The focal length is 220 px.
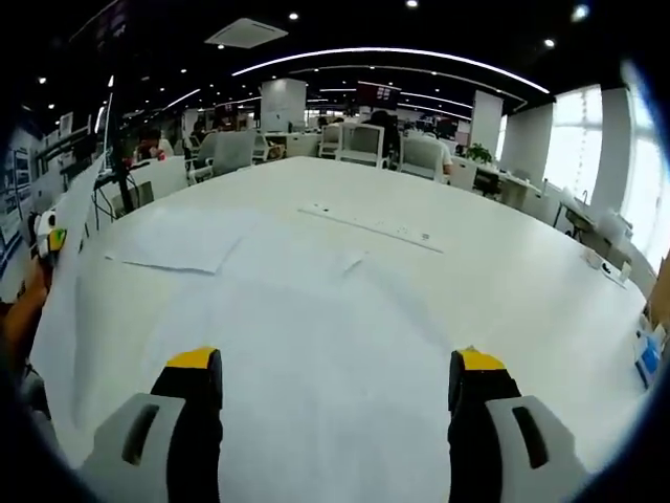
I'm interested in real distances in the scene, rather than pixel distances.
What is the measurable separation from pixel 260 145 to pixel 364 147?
1.82 metres

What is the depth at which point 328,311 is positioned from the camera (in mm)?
216

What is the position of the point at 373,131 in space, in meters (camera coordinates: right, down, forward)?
(0.362, -1.173, 1.850)

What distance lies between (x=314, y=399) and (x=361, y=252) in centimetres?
21.5

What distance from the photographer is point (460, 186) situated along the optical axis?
243.3 centimetres

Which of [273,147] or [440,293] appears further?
[273,147]

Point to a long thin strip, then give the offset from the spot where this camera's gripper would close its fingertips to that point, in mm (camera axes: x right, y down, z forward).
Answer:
[366,225], offset (45, -106, 260)

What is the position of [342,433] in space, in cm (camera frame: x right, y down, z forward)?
(0.5, 12.4, 11.5)

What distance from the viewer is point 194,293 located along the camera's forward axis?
0.21 metres

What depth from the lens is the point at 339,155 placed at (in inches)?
83.07

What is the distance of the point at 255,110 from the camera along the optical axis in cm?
483.7

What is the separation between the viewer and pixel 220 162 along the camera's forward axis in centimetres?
179.4

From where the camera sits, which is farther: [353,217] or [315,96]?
[315,96]

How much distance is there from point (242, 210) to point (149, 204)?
1.192 ft

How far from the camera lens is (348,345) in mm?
183

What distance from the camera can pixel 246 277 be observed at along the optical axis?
25.1 centimetres

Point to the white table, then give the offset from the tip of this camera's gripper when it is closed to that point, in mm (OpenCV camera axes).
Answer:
(503, 261), offset (298, -42, 192)

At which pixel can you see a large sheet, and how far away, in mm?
(314,347), 178 mm

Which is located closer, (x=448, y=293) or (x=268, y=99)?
(x=448, y=293)

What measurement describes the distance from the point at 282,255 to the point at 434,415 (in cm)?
25.9
